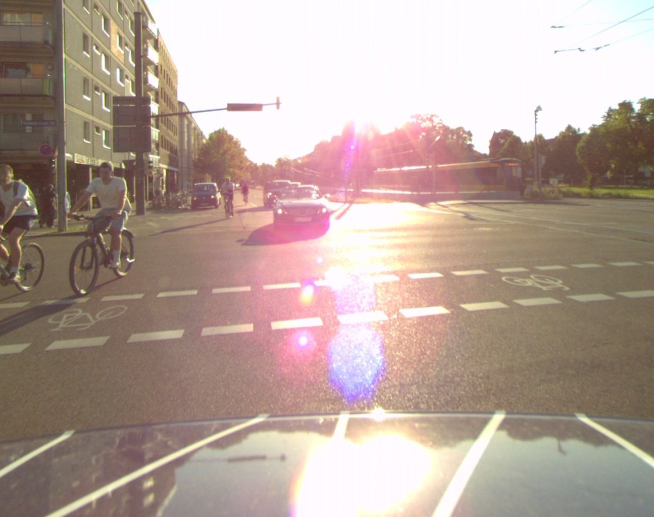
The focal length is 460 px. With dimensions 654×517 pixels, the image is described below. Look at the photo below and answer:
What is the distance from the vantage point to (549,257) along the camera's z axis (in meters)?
8.92

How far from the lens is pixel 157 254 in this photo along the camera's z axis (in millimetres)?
10644

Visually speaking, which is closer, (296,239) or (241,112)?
(296,239)

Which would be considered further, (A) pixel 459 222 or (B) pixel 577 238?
(A) pixel 459 222

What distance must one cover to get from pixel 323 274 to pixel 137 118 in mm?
22140

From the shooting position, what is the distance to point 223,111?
26212 mm

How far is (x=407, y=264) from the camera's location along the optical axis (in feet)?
27.8

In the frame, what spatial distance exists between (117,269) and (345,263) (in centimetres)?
389

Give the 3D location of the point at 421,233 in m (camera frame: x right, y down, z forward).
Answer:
(2.79, -0.76, 13.26)

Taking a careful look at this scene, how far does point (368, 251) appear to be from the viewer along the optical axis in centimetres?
1023

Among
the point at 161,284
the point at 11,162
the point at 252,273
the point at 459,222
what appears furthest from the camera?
the point at 11,162

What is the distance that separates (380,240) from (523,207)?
587 inches

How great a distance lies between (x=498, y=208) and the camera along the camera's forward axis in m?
22.6

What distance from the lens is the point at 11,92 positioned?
927 inches

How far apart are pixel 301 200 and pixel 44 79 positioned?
1802 cm

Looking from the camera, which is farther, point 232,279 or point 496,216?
point 496,216

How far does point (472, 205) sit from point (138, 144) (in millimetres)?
19261

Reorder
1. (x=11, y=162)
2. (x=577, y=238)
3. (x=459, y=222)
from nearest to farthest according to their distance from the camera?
(x=577, y=238) < (x=459, y=222) < (x=11, y=162)

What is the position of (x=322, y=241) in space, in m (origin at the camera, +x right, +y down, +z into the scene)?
(-0.07, -0.49, 12.10)

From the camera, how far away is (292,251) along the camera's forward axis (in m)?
10.7

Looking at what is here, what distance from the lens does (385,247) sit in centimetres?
1054

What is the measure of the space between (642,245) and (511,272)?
507 centimetres

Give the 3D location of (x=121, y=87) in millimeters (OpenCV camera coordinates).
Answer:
(-16839, -14133, 36870)
